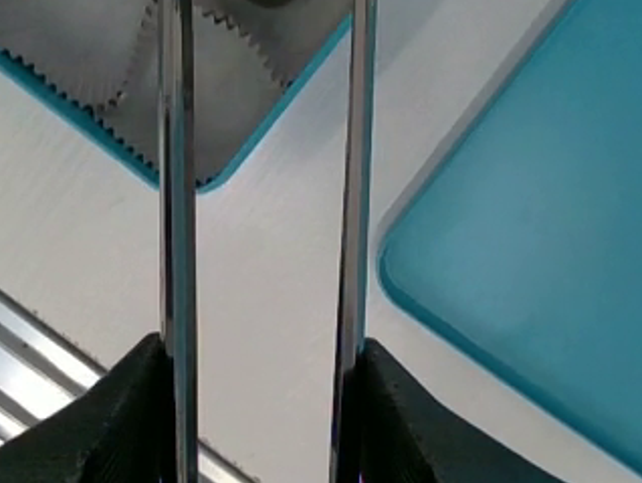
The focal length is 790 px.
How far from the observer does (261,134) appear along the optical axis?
279mm

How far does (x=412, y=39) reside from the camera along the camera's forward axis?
1.036ft

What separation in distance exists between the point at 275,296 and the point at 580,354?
137mm

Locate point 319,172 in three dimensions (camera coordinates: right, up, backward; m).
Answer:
(-0.001, 0.029, -0.334)

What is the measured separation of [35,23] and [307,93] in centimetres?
11.1

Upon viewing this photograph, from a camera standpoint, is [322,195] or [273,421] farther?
[273,421]

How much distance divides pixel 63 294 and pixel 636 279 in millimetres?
252

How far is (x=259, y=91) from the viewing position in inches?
11.77

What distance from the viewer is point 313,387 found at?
14.37 inches

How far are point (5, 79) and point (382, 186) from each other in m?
0.165

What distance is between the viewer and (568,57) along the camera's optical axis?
31.5 centimetres

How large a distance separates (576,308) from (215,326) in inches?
6.26

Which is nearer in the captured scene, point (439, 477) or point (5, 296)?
point (439, 477)

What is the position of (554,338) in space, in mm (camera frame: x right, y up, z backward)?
(102, -43, -352)

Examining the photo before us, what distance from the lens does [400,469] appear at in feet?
0.305

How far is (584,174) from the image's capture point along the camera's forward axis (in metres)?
0.329

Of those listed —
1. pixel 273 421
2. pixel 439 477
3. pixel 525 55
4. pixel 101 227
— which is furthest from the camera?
pixel 273 421

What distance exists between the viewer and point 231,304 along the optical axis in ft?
1.160

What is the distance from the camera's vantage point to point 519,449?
37.1 cm

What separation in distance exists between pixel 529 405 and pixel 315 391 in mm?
98

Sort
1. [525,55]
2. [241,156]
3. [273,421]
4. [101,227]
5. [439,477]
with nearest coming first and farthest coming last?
[439,477] < [241,156] < [525,55] < [101,227] < [273,421]

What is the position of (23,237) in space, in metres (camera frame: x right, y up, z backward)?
(-0.134, 0.002, -0.347)
